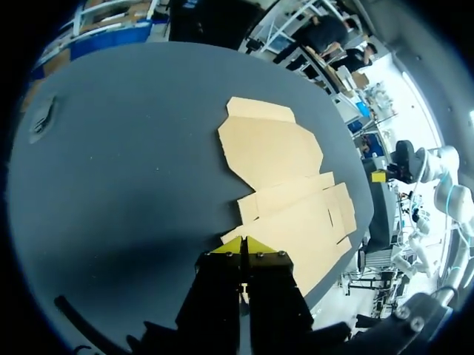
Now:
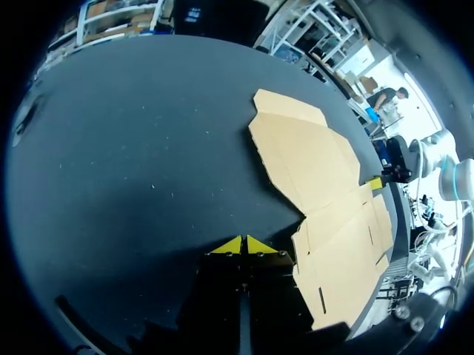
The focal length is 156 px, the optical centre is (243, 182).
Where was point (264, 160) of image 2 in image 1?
[225, 153]
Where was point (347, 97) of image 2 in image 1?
[336, 92]
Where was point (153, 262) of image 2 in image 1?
[156, 212]
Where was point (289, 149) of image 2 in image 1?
[251, 144]
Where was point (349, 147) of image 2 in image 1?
[314, 140]
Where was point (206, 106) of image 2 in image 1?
[191, 115]
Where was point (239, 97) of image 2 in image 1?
[216, 104]
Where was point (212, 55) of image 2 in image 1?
[199, 65]
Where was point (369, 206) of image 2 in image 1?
[330, 192]
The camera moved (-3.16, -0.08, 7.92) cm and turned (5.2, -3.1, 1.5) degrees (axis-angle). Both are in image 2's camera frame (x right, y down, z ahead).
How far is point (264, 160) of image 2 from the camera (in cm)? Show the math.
Match in image 1: (225, 153)
Lens distortion: small
With the camera's turn undone = (225, 153) rotated by (-5.2, 3.1, -1.5) degrees = (233, 168)
Disparity in x = 233 - 264 = -31 px
Pixels from centre = 233 - 243 = -10 px
Depth = (focal length * move right - pixels from centre * move ahead) / disparity = (156 * (-3.16) - (-10) * 7.92) / (-31) = (-492.96 - (-79.2)) / (-31) = -413.76 / (-31) = 13.3 cm
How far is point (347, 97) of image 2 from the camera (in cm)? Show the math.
Match in image 1: (336, 92)
Lens distortion: too large to triangulate
Depth ~ 94.0 cm
